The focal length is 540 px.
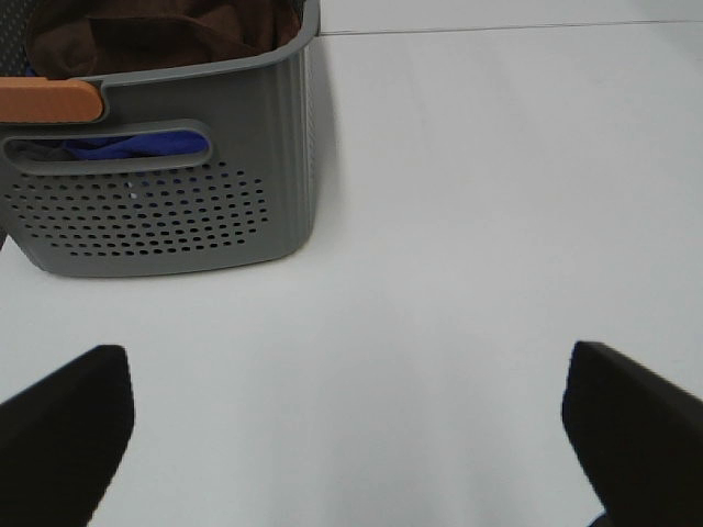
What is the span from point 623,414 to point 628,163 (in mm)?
494

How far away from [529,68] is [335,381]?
1.495 ft

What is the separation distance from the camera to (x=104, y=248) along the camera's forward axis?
404 millimetres

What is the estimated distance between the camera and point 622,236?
0.467 meters

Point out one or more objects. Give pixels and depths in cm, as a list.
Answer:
- dark brown towel [165, 27]: 43.6 cm
- grey perforated basket [165, 208]: 37.4 cm

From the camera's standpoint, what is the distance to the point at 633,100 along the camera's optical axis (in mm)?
598

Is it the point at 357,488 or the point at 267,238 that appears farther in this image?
the point at 267,238

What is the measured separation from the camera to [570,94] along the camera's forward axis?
0.605m

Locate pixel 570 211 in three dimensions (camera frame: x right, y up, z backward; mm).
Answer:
(197, 25, -487)

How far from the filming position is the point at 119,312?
1.370 feet

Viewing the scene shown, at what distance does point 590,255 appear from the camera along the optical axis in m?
0.453

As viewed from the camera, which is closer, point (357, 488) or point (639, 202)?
point (357, 488)

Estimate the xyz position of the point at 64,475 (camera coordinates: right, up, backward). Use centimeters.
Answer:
(-4.9, -4.0, -9.4)

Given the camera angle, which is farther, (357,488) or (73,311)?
(73,311)

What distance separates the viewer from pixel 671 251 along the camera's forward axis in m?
0.456

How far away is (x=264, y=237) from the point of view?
1.379 feet

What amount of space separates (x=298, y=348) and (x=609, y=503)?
30.4cm

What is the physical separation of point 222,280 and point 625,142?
1.368 ft
